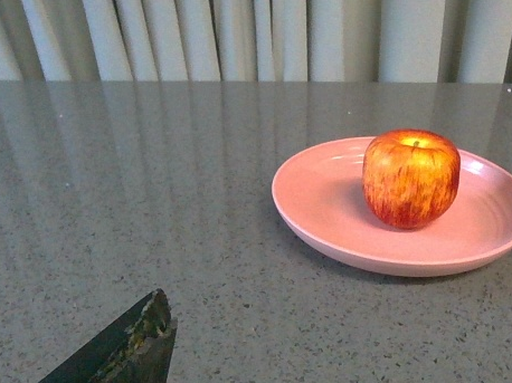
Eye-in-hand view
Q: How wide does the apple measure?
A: Approximately 6.5 centimetres.
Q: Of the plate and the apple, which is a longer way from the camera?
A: The plate.
